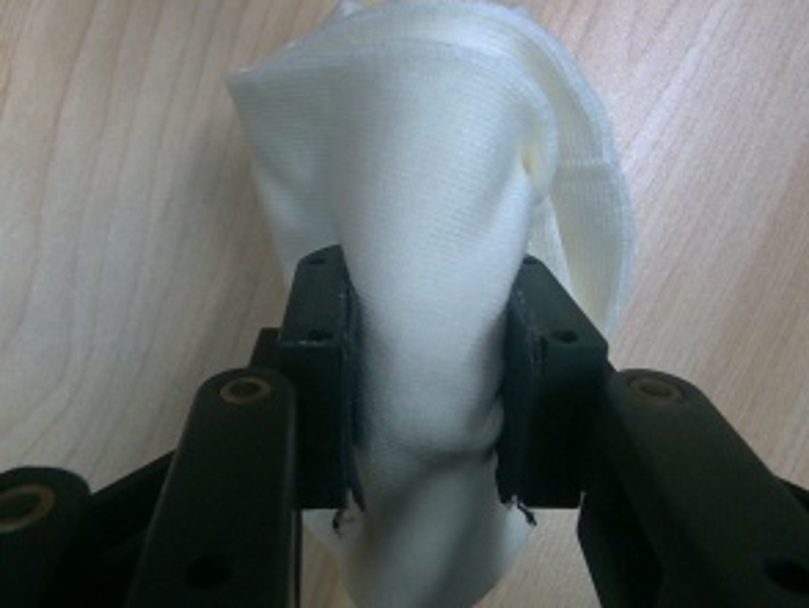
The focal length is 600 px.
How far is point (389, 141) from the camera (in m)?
0.088
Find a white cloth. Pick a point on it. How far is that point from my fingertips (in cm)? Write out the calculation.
Where the fingertips would meet: pixel (411, 318), depth: about 11.4 cm
White cloth: pixel (422, 116), depth: about 8.7 cm
Forward = object depth - fingertip depth = 8.7 - 11.4 = -2.7 cm
Right of the fingertips: about -0.1 cm
Down from the fingertips: about -3.1 cm
Total distance = sqrt(forward^2 + right^2 + down^2) = sqrt((-2.7)^2 + (-0.1)^2 + (-3.1)^2) = 4.1 cm
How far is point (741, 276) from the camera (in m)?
0.144
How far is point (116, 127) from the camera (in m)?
0.141
